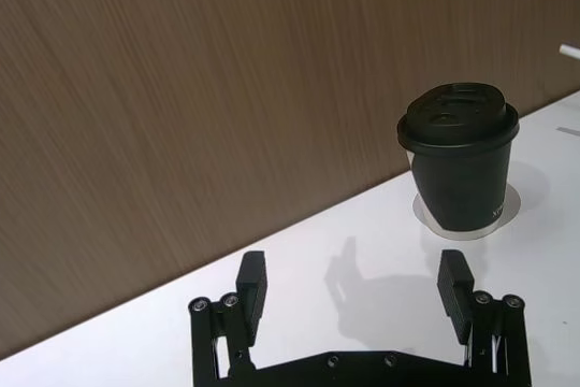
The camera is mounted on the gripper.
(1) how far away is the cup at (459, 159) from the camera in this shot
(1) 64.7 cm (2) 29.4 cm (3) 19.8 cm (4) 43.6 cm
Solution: 2
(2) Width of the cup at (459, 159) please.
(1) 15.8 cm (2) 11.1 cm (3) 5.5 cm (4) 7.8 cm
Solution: 4
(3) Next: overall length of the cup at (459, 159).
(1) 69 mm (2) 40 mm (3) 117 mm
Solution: 3
